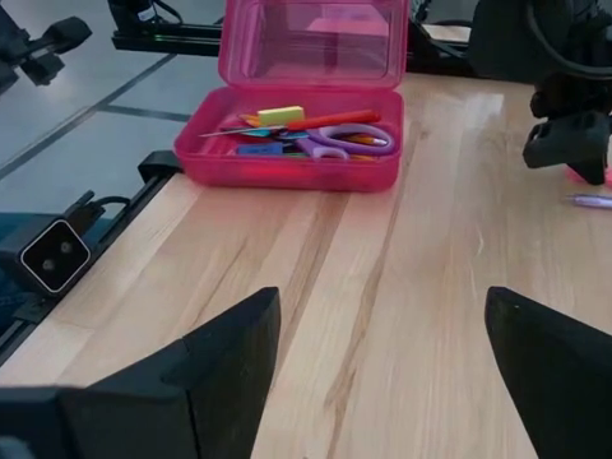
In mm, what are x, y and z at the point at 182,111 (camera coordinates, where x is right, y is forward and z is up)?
(-663, 2310, 642)

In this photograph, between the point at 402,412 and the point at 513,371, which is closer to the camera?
the point at 513,371

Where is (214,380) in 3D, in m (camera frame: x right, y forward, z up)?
(-0.014, 0.067, -0.024)

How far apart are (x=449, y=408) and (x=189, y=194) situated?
0.975ft

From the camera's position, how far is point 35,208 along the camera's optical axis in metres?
1.771

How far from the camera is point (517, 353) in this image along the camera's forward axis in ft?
0.282

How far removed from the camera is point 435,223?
13.73 inches

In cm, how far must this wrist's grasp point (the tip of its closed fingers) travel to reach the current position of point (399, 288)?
20.5

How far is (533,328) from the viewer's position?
7.9 cm

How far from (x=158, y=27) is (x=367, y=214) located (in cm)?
52.2

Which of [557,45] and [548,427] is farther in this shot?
[557,45]

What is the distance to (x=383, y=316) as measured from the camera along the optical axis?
0.288 m

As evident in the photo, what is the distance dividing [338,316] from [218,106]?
0.301 m

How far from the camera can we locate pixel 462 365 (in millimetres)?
256

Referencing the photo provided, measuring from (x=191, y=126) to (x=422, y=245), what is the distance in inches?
10.26

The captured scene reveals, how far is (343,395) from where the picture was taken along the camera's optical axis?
9.90 inches

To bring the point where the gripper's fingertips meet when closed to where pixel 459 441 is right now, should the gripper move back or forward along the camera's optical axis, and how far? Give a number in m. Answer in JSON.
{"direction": "forward", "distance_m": 0.117}

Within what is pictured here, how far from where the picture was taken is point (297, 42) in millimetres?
508

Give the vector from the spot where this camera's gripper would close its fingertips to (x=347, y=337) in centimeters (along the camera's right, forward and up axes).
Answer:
(0.9, 17.3, -5.5)

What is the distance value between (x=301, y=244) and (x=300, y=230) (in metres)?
0.016

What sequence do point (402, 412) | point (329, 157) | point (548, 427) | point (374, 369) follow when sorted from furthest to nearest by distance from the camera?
point (329, 157) > point (374, 369) > point (402, 412) > point (548, 427)

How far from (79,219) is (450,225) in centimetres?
30.5

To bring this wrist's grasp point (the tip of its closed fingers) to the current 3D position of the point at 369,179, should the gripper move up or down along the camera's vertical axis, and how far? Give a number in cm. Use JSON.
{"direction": "up", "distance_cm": 6.4}

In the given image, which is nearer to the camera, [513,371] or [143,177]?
[513,371]

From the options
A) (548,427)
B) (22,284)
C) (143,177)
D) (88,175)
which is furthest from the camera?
(88,175)

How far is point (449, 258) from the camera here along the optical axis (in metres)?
0.319

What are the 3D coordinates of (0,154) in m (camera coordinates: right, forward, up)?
(-1.468, 2.112, 0.360)
